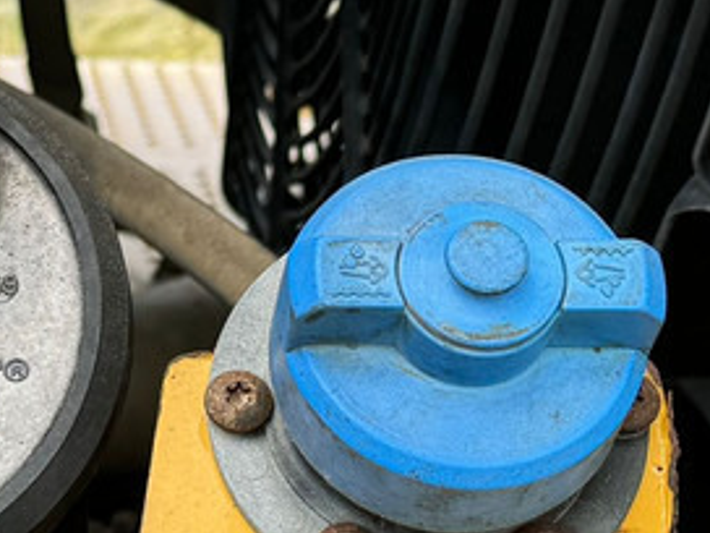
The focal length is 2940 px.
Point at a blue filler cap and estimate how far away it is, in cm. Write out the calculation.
Position in the image: (460, 340)
Edge pixels: (283, 414), (659, 262)
Apparent size = √((659 − 283)² + (414 − 262)²) = 406 px
True size ≈ 8.2 cm
Distance = focal length × true size / apparent size = 2940 × 8.2 / 406 = 59.4 cm
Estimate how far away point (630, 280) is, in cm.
59.4
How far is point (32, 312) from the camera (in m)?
0.651
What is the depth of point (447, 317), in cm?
58.9
